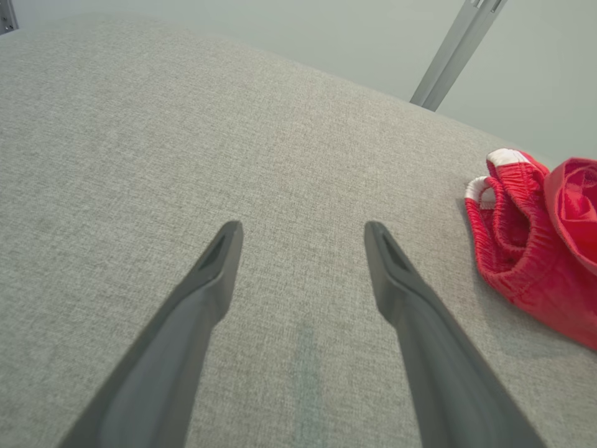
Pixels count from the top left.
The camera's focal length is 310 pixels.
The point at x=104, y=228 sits 5.8 inches from the camera.
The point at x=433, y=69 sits 24.7 inches from the camera.
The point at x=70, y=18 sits 11.7 inches from the camera.
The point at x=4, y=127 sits 6.8 inches from the camera.
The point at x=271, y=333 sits 5.5 inches from the camera.
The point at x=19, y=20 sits 26.7 inches from the camera.
